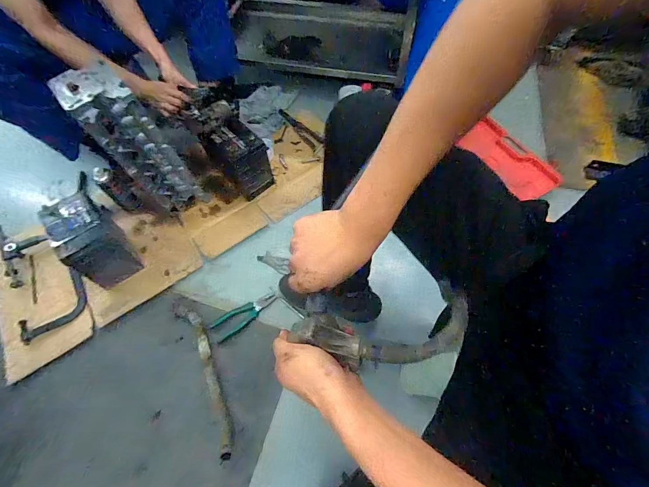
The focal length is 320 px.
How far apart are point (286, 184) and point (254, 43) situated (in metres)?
0.520

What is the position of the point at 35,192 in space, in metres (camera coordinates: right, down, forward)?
(-1.074, -0.189, 1.190)

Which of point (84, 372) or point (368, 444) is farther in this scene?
point (84, 372)

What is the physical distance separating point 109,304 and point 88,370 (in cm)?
18.2

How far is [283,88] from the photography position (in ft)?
4.246

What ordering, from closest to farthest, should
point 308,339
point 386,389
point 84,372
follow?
point 308,339
point 386,389
point 84,372

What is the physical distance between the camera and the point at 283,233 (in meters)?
1.026

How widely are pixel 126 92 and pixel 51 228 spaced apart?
0.438 m

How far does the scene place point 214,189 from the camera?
41.65 inches

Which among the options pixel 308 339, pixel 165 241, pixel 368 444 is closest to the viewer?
pixel 368 444

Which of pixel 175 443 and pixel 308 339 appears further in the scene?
pixel 175 443

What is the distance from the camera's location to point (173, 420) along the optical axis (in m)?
0.799

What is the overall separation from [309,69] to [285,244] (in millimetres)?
704

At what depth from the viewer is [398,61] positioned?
3.799 ft

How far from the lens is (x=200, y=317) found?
0.907 m

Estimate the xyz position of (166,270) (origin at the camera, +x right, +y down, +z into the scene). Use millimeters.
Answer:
(-489, 85, 994)

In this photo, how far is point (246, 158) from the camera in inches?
40.51

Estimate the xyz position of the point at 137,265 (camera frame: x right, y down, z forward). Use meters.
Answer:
(-0.590, 0.068, 1.010)

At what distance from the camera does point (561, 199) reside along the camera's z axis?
1.099 meters

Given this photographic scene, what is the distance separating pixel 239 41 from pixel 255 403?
1.181 metres

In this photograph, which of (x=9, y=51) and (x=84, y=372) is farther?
(x=84, y=372)

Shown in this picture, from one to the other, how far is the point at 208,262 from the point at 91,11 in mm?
786

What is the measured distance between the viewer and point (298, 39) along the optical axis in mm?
1173
